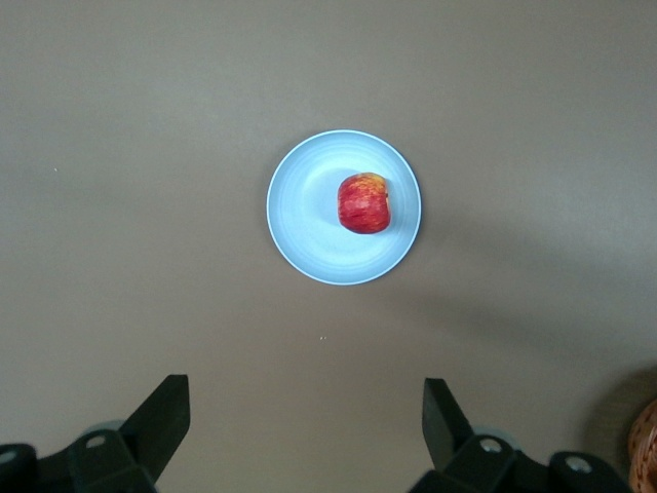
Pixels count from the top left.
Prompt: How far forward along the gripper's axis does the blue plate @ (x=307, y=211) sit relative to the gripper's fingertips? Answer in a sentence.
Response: In the pointing direction, the distance still to close between the jaws and the blue plate @ (x=307, y=211) is 38.0 cm.

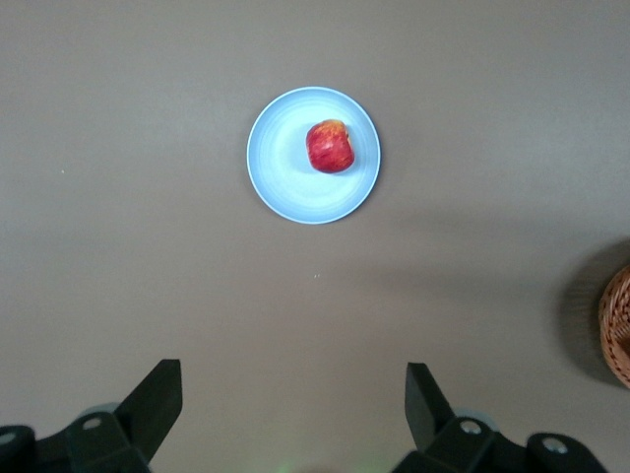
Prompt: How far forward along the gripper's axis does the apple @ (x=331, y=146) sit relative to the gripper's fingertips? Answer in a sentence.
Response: In the pointing direction, the distance still to close between the jaws and the apple @ (x=331, y=146) is 35.9 cm.

